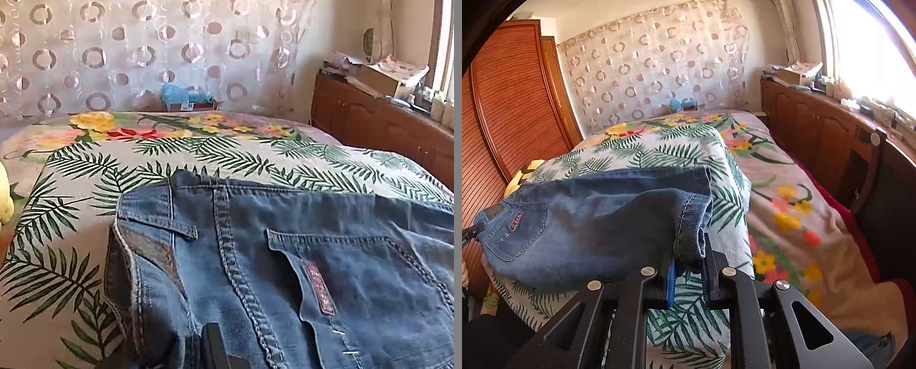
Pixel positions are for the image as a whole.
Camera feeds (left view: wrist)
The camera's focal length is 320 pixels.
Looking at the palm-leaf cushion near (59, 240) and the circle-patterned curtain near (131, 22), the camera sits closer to the palm-leaf cushion.
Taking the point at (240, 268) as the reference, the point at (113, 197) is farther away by 0.099 metres.
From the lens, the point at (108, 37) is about 1.702 metres away.
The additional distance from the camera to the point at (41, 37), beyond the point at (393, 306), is 1.351 metres.
